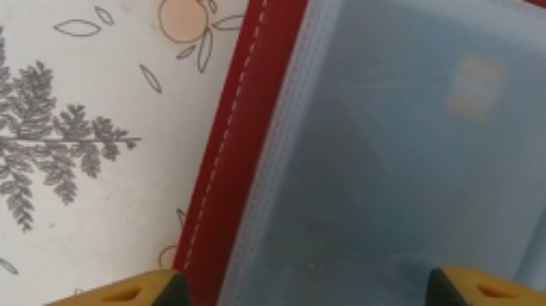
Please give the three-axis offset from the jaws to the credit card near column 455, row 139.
2.8 centimeters right, 2.6 centimeters up, 1.3 centimeters forward
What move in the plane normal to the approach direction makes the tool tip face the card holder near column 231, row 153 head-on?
1.5 centimeters left, 2.0 centimeters up
